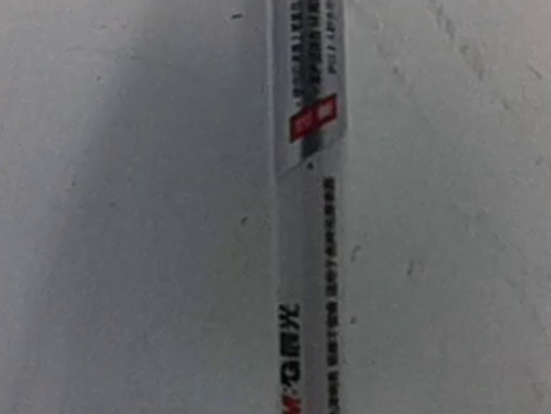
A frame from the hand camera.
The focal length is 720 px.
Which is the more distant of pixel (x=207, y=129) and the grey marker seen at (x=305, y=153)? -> pixel (x=207, y=129)
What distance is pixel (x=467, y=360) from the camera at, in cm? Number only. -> 14.0
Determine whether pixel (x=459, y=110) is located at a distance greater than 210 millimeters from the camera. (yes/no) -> no
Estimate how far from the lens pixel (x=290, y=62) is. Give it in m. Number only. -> 0.096
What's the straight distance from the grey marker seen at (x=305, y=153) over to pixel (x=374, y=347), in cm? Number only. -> 6.2
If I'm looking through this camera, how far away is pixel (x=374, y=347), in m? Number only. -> 0.142
